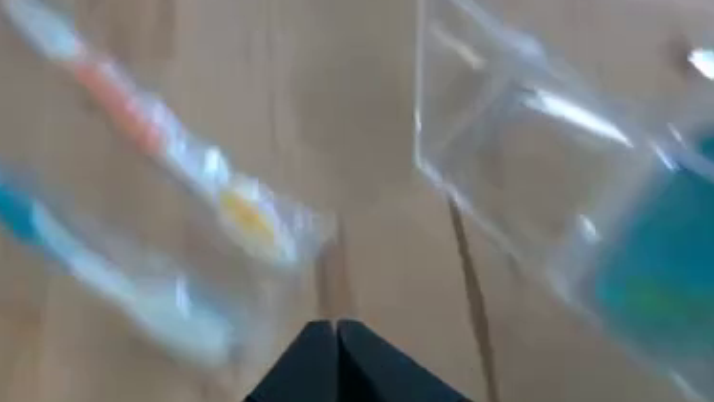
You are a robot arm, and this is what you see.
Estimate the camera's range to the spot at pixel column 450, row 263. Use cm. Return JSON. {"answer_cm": 18.4}
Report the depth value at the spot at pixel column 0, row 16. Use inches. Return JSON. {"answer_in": 9.5}
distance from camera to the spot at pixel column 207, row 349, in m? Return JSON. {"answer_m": 0.175}
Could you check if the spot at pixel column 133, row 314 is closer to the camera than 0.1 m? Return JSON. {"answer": false}
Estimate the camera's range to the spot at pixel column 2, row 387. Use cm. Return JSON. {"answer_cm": 17.2}
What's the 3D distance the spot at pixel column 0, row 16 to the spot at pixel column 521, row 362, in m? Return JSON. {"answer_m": 0.234}
